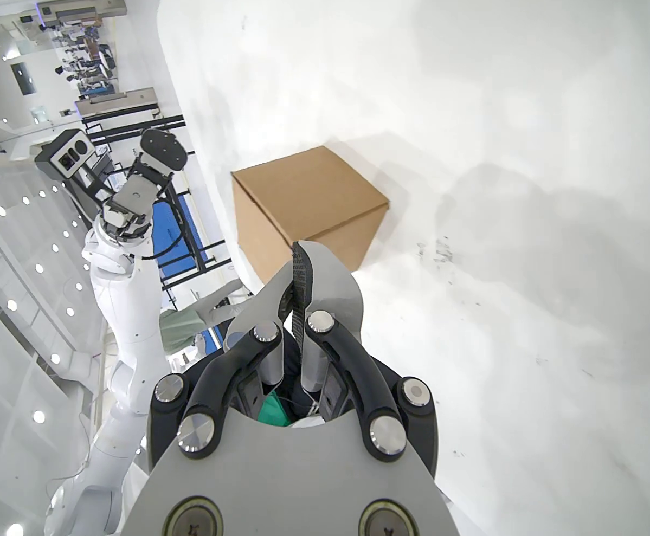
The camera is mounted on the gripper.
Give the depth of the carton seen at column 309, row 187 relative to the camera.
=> 0.6 feet
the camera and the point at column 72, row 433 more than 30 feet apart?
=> No
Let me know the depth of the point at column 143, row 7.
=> 8.0 feet
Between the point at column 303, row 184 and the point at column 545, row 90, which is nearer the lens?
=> The point at column 545, row 90
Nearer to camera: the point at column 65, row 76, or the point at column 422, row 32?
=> The point at column 422, row 32
